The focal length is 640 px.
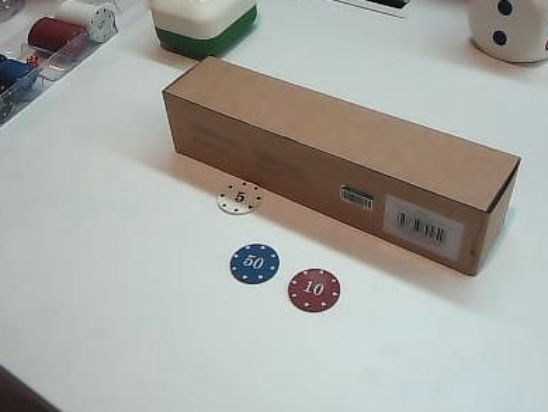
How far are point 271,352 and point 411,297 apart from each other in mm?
109

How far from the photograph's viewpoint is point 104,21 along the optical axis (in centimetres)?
73.0

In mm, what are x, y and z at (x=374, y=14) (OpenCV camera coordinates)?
(114, -217, 737)

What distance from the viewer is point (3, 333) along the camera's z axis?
0.467 meters

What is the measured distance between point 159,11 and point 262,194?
0.866ft

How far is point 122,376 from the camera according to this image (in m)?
0.435

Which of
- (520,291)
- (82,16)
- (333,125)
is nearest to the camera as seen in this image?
(520,291)

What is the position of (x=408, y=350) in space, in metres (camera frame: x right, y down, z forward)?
(0.091, 0.098, 0.434)

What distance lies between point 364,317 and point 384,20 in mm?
398

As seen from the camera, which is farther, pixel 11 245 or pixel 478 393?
pixel 11 245

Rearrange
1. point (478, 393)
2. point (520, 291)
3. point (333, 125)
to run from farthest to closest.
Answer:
1. point (333, 125)
2. point (520, 291)
3. point (478, 393)

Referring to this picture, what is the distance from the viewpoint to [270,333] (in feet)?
1.479

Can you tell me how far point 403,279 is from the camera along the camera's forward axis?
1.562ft

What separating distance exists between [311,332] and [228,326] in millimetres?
60

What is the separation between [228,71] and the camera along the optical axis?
22.32 inches

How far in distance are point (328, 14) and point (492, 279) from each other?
0.400 metres

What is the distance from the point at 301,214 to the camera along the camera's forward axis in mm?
530

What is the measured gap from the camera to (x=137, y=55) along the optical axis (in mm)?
719

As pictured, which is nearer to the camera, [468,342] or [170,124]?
[468,342]

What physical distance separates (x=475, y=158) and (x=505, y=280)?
91mm

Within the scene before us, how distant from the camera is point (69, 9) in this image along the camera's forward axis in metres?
0.726

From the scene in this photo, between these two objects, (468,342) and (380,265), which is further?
(380,265)

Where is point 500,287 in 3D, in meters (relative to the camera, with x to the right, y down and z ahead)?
(0.163, 0.059, 0.464)
